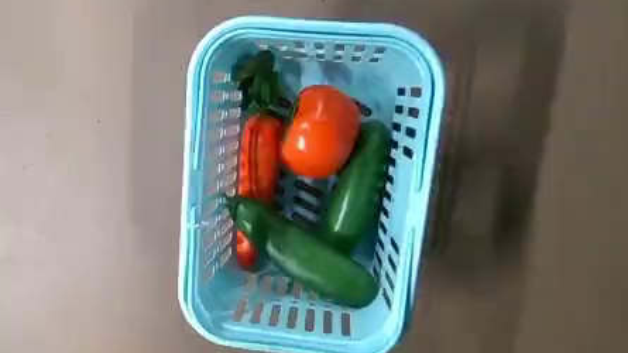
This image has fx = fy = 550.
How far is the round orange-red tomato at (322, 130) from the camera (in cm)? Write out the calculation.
Physical size ≈ 8.6 cm
Edge pixels: (305, 177), (338, 89)
Size in pixels = √((338 − 305)² + (177 − 89)²) = 94 px
Depth = focal length × physical size / size in pixels = 550 × 8.6 / 94 = 50.3 cm
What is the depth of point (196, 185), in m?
0.461
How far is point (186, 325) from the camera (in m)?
0.654
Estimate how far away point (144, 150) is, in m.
0.611
